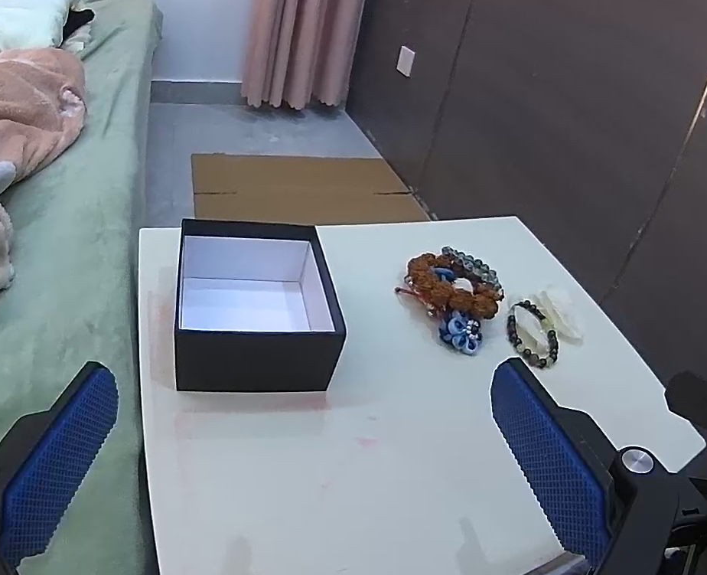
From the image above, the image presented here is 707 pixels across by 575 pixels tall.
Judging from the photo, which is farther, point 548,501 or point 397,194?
point 397,194

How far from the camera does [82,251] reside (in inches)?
14.63

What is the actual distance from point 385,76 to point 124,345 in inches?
60.97

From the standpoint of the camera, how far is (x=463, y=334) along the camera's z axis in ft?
1.258

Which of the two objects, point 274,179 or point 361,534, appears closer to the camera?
point 361,534

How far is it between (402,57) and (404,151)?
33.6 cm

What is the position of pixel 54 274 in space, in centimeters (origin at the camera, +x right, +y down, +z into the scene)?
(-25.1, -0.5, 34.1)

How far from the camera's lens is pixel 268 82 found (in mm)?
1656

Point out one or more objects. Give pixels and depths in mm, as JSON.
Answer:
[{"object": "open black box", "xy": [258, 312], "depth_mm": 367}, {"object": "dark wardrobe wall", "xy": [684, 48], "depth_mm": 588}, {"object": "white table", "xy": [346, 508], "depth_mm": 264}]

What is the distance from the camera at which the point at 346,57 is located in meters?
1.715

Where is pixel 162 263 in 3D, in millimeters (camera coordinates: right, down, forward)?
(-164, -18, 383)

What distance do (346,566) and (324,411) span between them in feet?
0.367

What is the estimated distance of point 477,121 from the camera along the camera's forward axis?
117.0 centimetres

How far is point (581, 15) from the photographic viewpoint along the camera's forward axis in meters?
0.784

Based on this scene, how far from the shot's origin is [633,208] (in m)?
0.765

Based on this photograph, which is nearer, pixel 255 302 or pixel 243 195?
pixel 255 302

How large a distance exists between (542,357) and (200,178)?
3.930 feet

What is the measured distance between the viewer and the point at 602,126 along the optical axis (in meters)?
0.803
